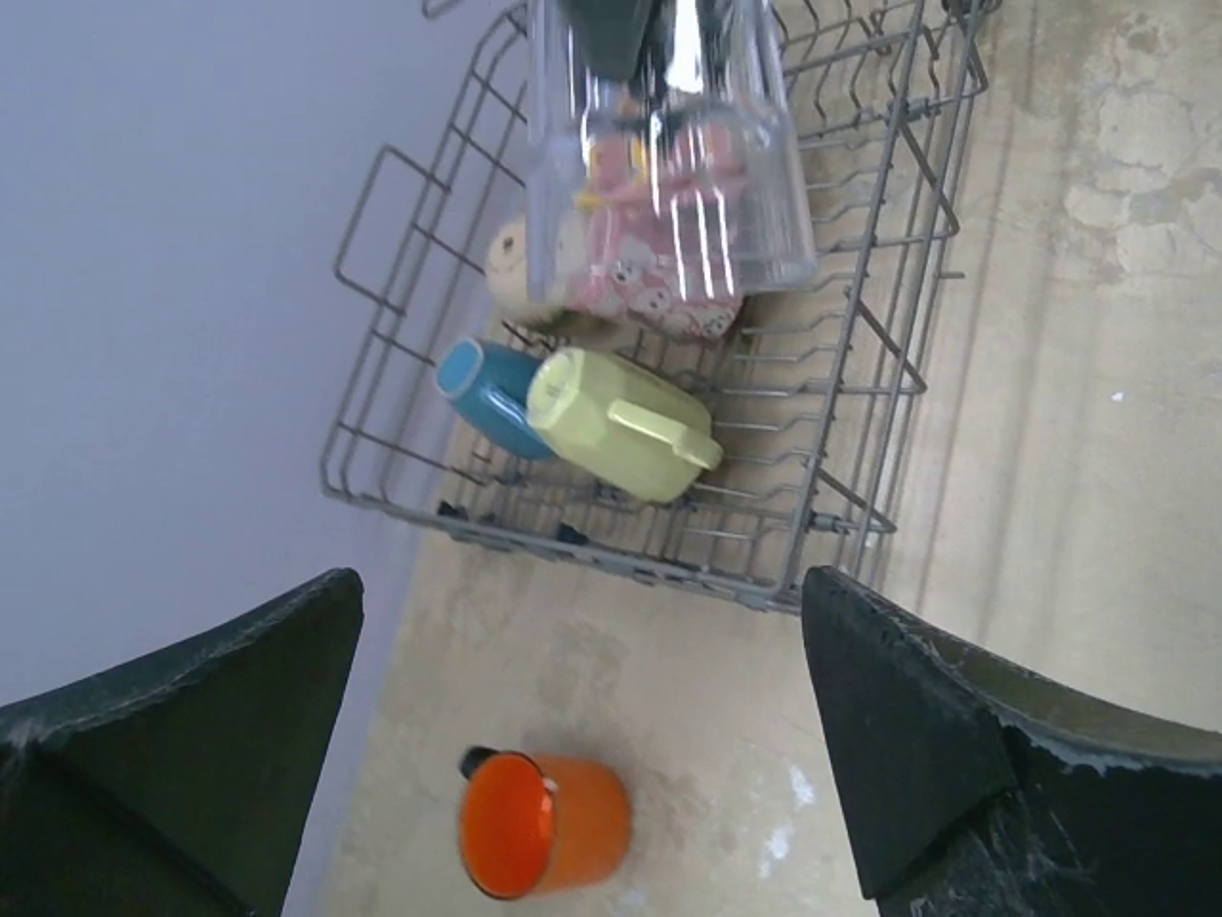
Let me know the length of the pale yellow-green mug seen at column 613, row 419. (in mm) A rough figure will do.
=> 132 mm
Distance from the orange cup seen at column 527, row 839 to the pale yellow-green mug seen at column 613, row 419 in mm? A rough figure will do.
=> 308 mm
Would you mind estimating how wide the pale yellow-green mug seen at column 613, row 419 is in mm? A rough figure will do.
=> 75 mm
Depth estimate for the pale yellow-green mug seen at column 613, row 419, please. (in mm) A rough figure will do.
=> 470 mm
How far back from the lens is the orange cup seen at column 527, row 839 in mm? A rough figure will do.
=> 527 mm
